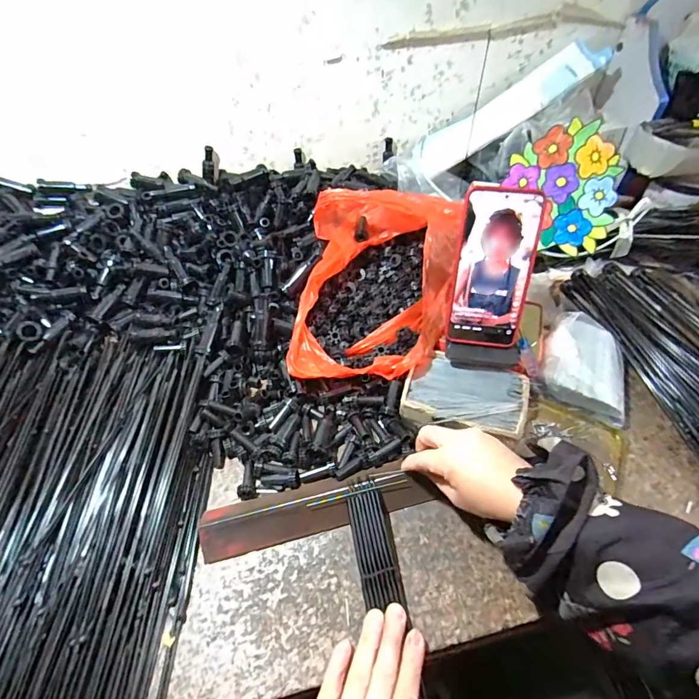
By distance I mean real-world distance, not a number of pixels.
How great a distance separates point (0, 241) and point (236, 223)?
1.028 ft

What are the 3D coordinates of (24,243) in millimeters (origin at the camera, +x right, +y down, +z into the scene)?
(-447, -145, 583)

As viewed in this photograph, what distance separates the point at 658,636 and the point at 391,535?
8.04 inches

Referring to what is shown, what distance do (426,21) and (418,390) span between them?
1.719ft

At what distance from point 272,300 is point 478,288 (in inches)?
9.91

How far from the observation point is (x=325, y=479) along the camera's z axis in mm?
434

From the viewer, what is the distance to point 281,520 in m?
0.392

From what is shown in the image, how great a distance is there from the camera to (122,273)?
583 mm

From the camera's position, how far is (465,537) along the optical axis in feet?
1.314

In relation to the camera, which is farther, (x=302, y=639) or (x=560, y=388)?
(x=560, y=388)

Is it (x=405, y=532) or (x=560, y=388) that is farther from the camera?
(x=560, y=388)

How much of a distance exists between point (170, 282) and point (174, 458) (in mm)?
264

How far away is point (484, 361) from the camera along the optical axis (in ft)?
1.578

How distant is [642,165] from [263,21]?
1.937 ft

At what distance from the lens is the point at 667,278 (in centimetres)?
61.1

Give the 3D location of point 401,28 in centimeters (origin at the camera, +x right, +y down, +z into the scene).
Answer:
(7.3, -45.0, 59.4)

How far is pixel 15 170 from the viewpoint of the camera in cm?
60.5

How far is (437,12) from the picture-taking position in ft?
1.944

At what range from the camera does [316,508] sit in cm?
39.0

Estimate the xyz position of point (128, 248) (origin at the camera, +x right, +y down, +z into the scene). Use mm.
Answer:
(-309, -141, 592)

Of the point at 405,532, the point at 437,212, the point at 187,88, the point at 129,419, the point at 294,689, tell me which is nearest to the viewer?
the point at 294,689

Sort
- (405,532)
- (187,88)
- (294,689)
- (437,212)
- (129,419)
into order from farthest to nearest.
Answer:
(187,88) > (437,212) > (129,419) > (405,532) > (294,689)

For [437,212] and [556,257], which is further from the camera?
[556,257]
